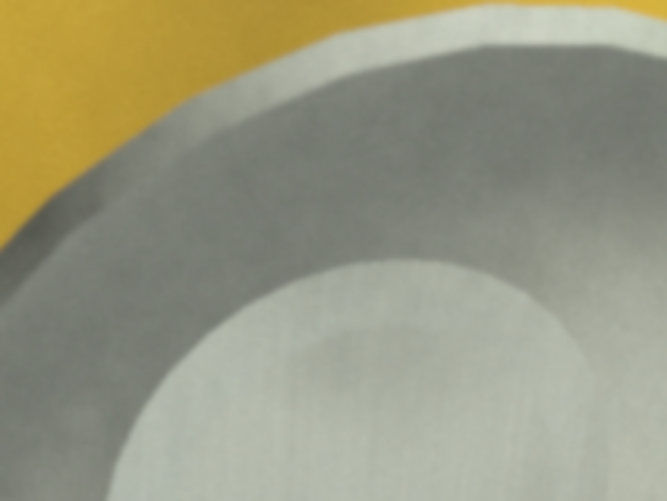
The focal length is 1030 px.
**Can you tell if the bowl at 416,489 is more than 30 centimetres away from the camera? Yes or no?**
no

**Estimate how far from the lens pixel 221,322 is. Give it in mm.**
Close to 117 millimetres.

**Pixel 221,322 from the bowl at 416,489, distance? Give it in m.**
Around 0.037 metres.

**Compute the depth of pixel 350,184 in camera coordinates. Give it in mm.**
Approximately 107 millimetres.

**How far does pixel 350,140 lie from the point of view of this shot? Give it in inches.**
Looks like 3.8 inches.

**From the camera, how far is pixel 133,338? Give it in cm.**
Its depth is about 10.7 centimetres.

